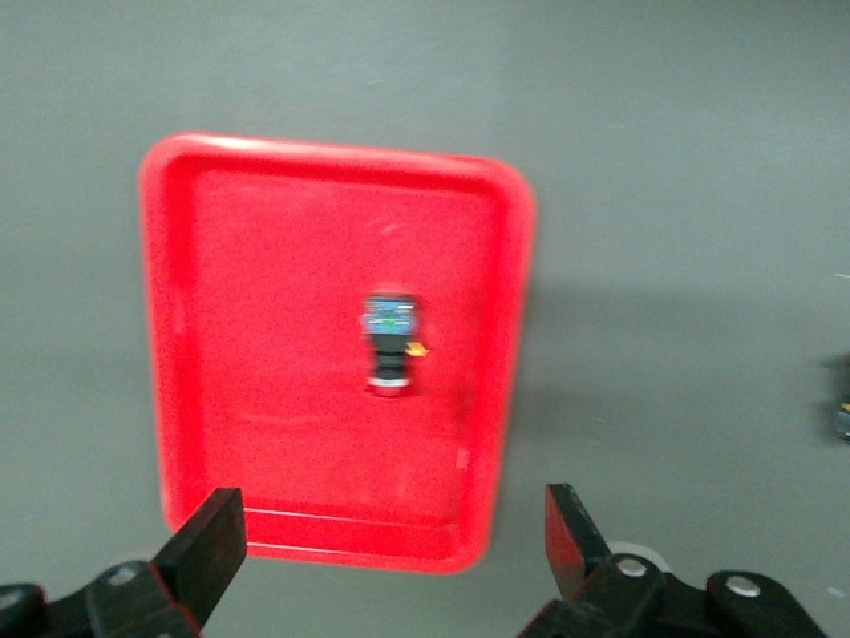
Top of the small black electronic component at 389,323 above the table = 3.2 centimetres
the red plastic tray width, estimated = 26.9 centimetres
